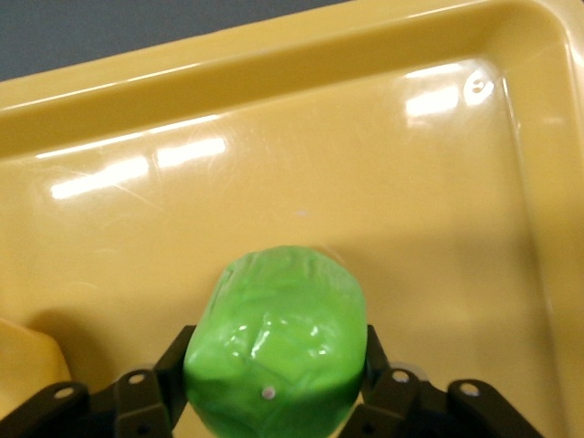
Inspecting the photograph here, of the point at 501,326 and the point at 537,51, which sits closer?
the point at 537,51

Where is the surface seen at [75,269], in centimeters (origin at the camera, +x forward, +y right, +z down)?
(18.4, -11.5, 2.6)

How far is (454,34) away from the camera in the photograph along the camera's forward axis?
167 millimetres

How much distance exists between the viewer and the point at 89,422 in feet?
0.332

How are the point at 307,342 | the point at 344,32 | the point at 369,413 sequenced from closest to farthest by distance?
the point at 369,413
the point at 307,342
the point at 344,32

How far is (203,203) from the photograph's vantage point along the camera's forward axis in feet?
0.597

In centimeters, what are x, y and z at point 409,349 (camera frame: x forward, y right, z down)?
(18.3, 6.0, 6.7)

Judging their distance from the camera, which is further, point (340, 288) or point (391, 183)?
point (391, 183)

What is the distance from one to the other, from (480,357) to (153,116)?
0.208 m

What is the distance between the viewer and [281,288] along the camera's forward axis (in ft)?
0.401

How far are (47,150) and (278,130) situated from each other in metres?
0.120

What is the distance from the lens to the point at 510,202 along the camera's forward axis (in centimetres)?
17.8

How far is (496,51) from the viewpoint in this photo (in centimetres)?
16.9

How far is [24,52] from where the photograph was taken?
0.594 ft

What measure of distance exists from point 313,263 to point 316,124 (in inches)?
3.12

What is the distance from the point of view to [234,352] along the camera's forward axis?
11.2 centimetres

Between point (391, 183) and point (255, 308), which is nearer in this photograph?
point (255, 308)

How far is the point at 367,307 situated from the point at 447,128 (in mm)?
100

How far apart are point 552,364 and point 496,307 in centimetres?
4.1

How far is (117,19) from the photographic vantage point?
0.180 metres

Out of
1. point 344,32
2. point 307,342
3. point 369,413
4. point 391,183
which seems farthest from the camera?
point 391,183

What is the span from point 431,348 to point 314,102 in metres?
0.140

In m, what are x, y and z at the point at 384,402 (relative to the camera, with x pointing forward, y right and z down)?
(0.098, 0.025, 0.051)
